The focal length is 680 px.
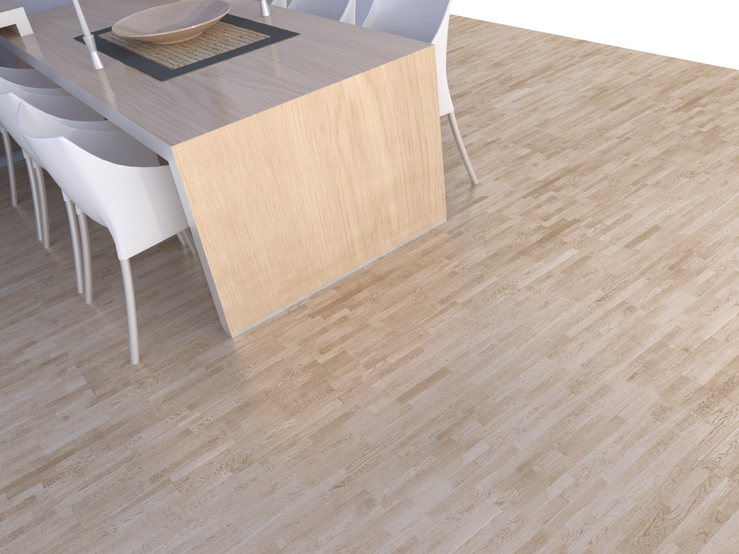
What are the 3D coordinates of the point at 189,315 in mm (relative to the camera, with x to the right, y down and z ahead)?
(-655, 140, 2481)

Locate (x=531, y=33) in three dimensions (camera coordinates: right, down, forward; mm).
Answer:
(1082, -1628, 4572)

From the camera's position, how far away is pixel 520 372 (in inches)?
80.3

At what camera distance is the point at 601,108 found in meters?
3.48

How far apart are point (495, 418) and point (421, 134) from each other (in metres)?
1.10

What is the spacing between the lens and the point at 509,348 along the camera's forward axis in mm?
2130

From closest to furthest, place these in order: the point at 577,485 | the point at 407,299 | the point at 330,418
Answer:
the point at 577,485, the point at 330,418, the point at 407,299

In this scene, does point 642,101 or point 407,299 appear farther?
point 642,101

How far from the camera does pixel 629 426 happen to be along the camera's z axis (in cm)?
183

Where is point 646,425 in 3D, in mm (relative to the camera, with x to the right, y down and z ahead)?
(739, 396, 1822)

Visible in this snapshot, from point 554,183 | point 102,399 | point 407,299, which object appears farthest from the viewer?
point 554,183

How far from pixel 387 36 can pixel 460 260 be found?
864 mm

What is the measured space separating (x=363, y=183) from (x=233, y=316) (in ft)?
2.13

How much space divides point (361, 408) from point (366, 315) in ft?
1.42

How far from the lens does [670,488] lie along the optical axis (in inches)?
65.4

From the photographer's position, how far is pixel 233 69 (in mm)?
2422

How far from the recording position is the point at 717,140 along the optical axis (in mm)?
3049

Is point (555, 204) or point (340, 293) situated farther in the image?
point (555, 204)

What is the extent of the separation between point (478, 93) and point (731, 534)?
2807mm

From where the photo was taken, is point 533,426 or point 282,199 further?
point 282,199

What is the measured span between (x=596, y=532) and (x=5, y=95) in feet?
7.38

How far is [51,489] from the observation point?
1.90 metres

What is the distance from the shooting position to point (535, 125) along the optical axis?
134 inches
